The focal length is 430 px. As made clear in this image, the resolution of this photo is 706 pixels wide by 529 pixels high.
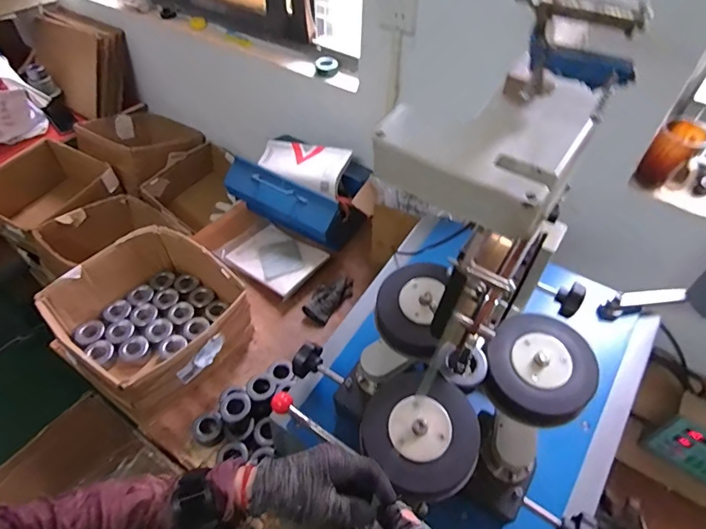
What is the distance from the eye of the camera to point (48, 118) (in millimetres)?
1558

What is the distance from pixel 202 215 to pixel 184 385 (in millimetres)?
846

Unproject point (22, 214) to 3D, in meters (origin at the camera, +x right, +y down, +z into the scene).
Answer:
(-1.139, -0.172, 1.496)

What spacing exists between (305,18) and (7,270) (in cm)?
133.4

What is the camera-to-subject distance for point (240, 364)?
1012 millimetres

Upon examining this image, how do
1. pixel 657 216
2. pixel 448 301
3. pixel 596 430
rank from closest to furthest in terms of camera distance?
pixel 448 301 → pixel 596 430 → pixel 657 216

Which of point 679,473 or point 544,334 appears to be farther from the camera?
point 679,473

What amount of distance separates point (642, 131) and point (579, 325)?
15.12 inches

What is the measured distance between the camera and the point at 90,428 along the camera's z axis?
914 millimetres

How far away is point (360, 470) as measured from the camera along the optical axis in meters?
0.427

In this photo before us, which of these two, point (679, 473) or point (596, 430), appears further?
point (679, 473)

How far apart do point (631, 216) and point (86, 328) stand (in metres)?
1.219

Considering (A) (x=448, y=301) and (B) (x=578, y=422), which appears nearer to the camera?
(A) (x=448, y=301)

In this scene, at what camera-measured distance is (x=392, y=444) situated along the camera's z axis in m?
0.492

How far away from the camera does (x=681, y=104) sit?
31.55 inches

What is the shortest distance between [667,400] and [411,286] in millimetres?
707

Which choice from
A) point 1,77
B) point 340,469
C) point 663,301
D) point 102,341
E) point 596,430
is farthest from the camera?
point 1,77

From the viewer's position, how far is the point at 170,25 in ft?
4.763

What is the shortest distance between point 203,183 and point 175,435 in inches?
37.81

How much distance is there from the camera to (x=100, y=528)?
14.86 inches

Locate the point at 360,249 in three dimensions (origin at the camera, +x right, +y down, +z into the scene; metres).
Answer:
(0.020, -0.042, 1.200)

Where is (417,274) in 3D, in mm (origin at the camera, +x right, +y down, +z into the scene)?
(91, 13, 610)

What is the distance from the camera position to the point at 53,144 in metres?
1.477
